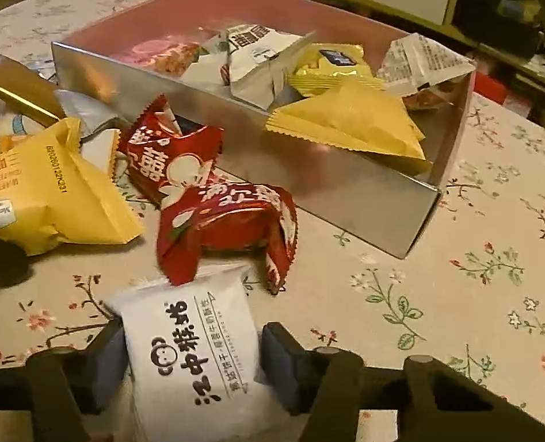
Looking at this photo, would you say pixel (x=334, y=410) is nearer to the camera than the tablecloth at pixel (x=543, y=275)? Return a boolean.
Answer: True
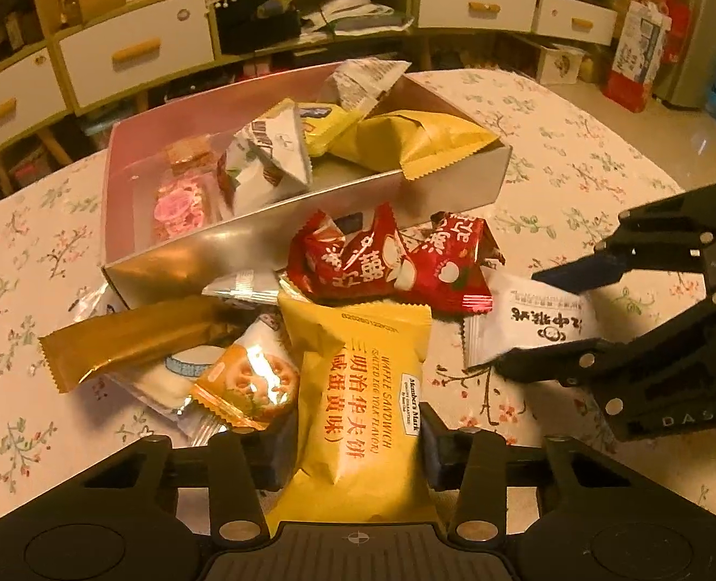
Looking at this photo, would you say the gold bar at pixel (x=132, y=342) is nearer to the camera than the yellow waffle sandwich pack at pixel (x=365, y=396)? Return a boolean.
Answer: False
